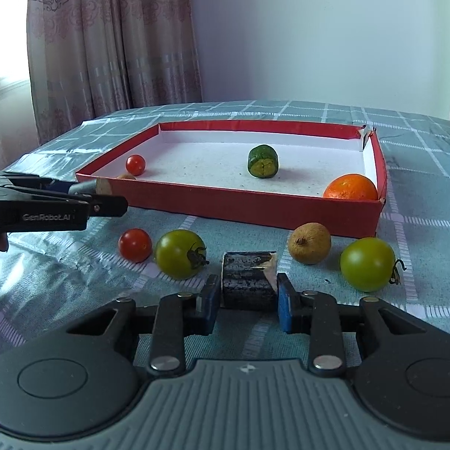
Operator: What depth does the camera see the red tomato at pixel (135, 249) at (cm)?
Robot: 19.2 centimetres
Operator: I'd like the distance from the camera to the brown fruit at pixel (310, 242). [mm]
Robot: 176 millimetres
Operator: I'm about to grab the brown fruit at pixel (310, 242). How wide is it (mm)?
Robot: 29 millimetres
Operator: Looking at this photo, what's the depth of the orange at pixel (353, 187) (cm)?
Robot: 19.9 centimetres
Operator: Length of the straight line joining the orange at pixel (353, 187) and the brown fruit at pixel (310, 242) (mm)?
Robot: 60 millimetres
